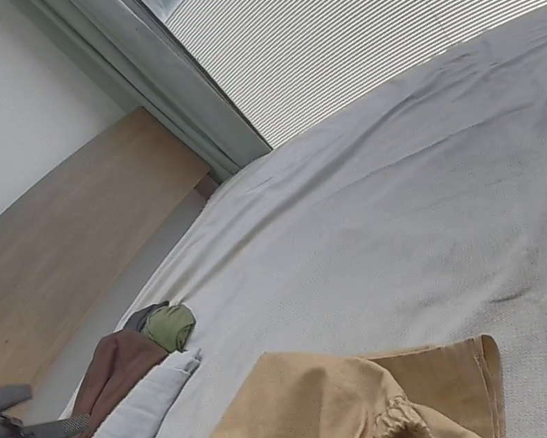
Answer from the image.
[request] Say how far pixel <64, 150> is from pixel <50, 258>. (in meters)
[reply] 0.44 m
[request] Can you see whether pixel <105, 103> or pixel <50, 258> is farther from the camera?
[reply] pixel <105, 103>
[request] What's the camera depth reading for pixel <68, 100>? (in meters)
[reply] 1.32 m
[request] Work out how much farther pixel <64, 150> lies from the camera than pixel <328, 232> does. (in meters)
[reply] 0.74 m
[request] What distance is there between pixel <32, 75> and pixel <105, 103>? (in meters)
[reply] 0.31 m
[request] Depth of pixel <336, 86> from the viewer? (in meters)
[reply] 1.26 m
